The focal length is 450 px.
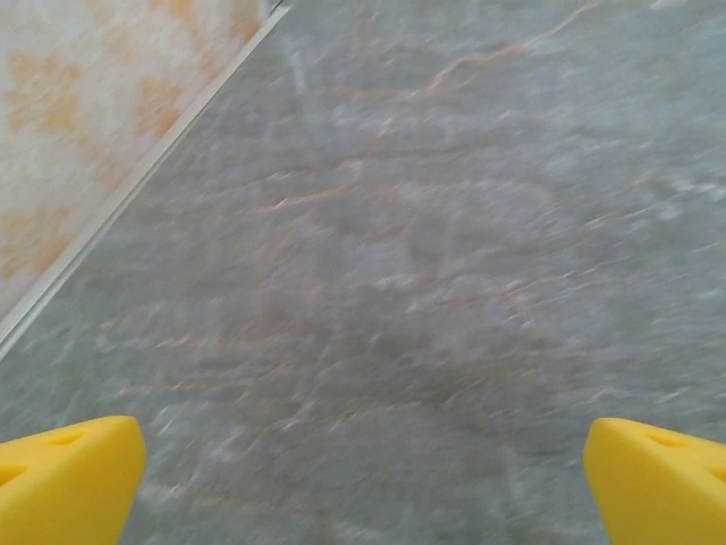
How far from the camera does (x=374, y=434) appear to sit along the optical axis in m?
0.17

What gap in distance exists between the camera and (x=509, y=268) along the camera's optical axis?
200mm

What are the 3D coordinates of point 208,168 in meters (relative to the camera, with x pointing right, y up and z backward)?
(-0.091, 0.064, -0.271)

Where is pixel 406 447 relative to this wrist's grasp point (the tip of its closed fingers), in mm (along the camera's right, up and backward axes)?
(17, -30, -72)

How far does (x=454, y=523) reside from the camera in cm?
15.0

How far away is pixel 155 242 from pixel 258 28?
306 mm

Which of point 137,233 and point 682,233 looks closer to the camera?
point 682,233

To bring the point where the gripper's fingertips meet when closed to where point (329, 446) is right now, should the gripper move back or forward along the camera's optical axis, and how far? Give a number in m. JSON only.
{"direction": "forward", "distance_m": 0.077}

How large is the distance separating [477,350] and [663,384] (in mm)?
67

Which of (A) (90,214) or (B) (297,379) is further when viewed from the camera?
(A) (90,214)

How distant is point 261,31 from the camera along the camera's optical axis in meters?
0.35

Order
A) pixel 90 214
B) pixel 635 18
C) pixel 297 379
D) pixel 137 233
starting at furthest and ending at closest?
pixel 90 214, pixel 635 18, pixel 137 233, pixel 297 379

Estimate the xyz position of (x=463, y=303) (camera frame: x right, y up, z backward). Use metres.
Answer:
(0.046, -0.013, -0.194)

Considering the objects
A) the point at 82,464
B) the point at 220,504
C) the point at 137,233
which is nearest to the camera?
the point at 82,464

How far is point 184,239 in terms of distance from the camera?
24.2 cm

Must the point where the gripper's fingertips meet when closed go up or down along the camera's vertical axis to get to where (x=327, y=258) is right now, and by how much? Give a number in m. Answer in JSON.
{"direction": "up", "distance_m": 0.042}

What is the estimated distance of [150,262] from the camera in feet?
0.78

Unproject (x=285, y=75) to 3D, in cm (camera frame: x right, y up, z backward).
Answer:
(-5.1, 13.9, -31.3)

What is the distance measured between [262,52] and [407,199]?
7.54 inches

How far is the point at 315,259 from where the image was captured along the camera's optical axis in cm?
22.0

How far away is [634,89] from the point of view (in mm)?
250

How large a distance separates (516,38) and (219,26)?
0.27 metres

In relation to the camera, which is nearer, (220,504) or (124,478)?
(124,478)

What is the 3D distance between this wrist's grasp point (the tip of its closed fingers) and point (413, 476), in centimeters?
7.9

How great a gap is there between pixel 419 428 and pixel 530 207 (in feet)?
0.39

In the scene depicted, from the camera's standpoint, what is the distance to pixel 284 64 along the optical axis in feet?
1.05

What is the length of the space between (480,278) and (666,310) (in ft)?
0.24
